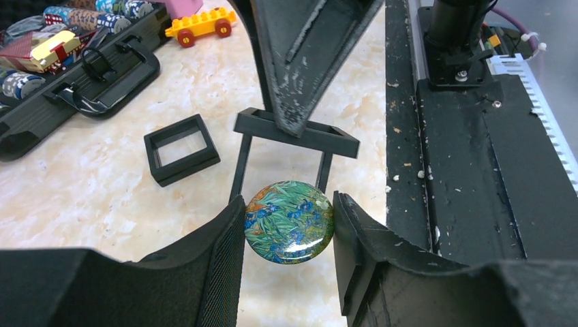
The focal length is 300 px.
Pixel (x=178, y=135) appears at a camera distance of 35.2 centimeters.
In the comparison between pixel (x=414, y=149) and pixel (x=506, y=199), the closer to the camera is pixel (x=506, y=199).
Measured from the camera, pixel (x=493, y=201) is 25.5 centimeters away.
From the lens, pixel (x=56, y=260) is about 3.3 centimeters away.
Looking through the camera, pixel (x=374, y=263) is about 7.4 centimeters away.
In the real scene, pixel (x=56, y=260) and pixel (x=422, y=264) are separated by 6.4 centimeters, point to point.
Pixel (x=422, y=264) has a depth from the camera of 6.4 centimeters.
